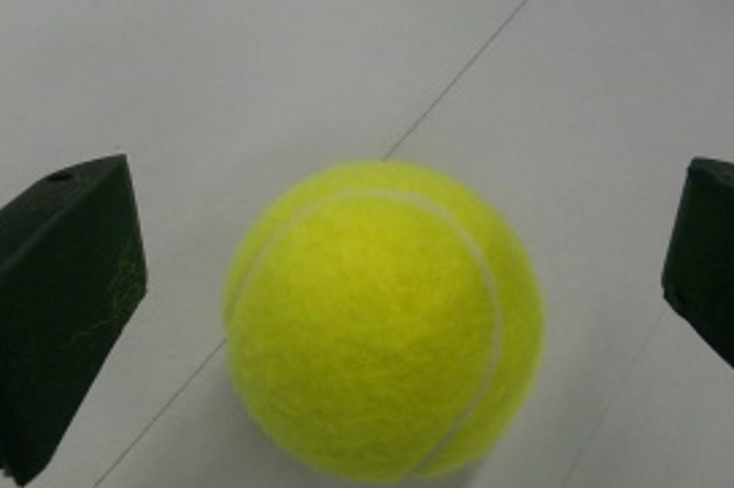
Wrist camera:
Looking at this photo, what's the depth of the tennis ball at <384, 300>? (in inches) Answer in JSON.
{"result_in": 3.8}

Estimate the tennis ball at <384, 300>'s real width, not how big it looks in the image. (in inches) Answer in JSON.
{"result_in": 2.4}

